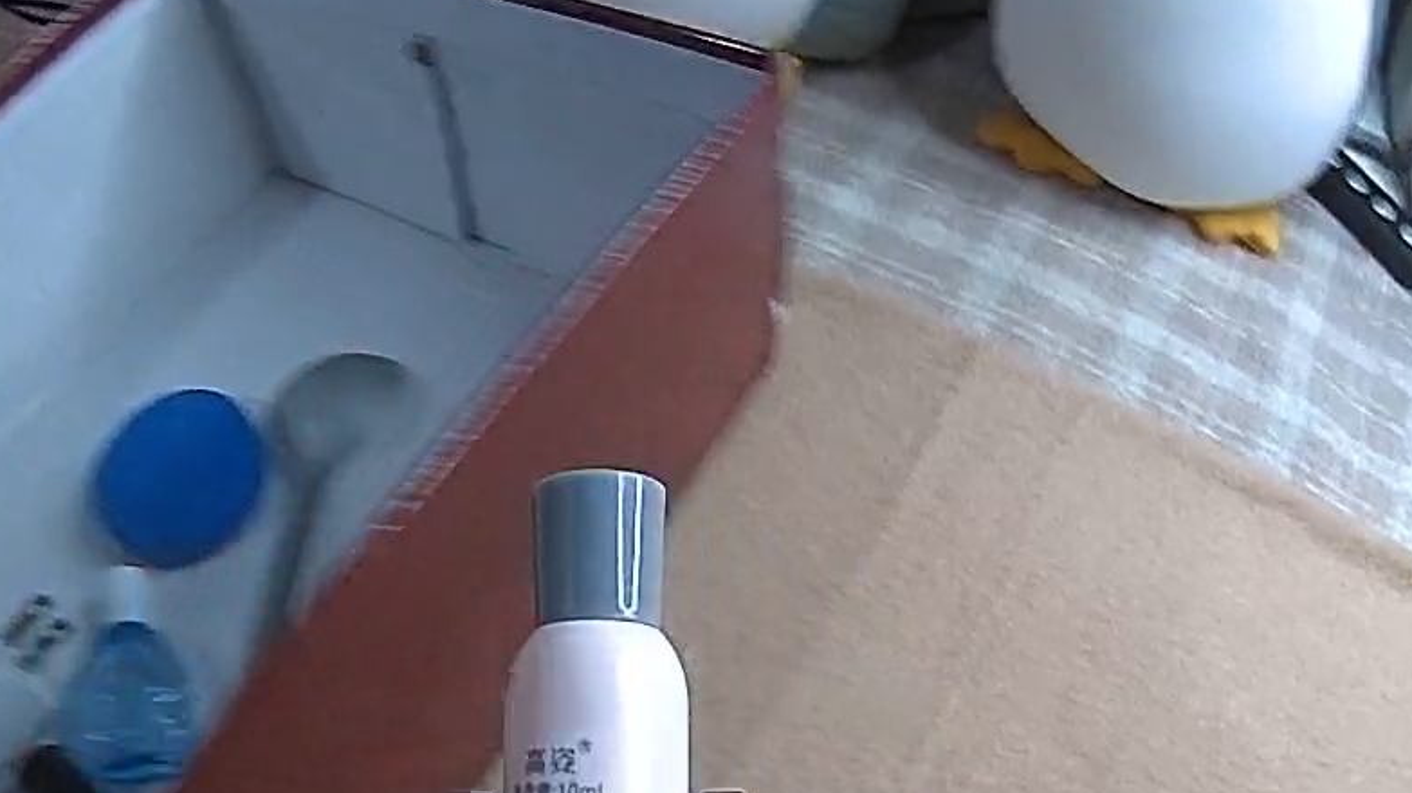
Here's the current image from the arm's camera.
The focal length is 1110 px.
Query: If this photo were mirrored by mistake, on which side of the grey cap at (601, 519) would the blue lid appear, right or left?
Result: right
Query: If the grey cap at (601, 519) rested centered on top of the blue lid, would it hide the blue lid from a camera looking straight down?
Result: no
Query: To make the grey cap at (601, 519) bump the blue lid by a sideways shove, should the shove go leftward or rightward, as the camera sees it?
Result: leftward
Query: If the grey cap at (601, 519) and the blue lid swapped places, would the grey cap at (601, 519) look smaller to the camera afterward?
Result: yes
